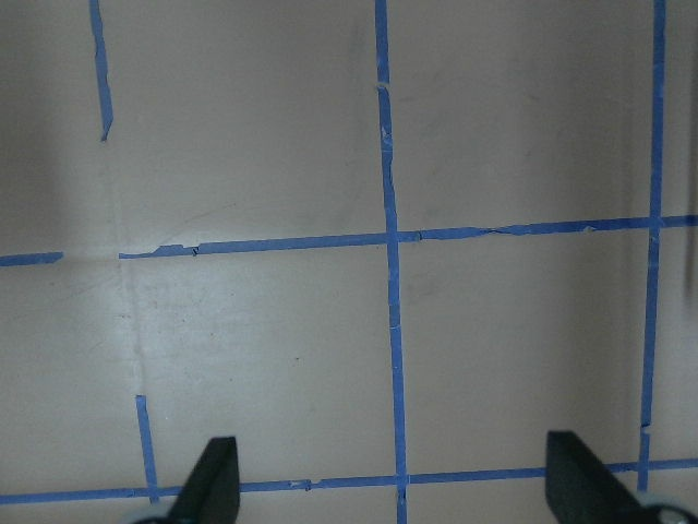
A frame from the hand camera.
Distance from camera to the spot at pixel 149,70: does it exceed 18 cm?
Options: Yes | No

Yes

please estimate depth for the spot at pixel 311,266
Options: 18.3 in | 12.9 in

18.3 in

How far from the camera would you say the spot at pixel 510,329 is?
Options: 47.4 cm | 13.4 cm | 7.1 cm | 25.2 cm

47.4 cm

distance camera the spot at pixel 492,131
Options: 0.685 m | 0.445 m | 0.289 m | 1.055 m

0.445 m

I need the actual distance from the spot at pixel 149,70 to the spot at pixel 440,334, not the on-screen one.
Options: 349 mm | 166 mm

349 mm

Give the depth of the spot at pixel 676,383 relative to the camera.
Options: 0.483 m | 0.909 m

0.483 m

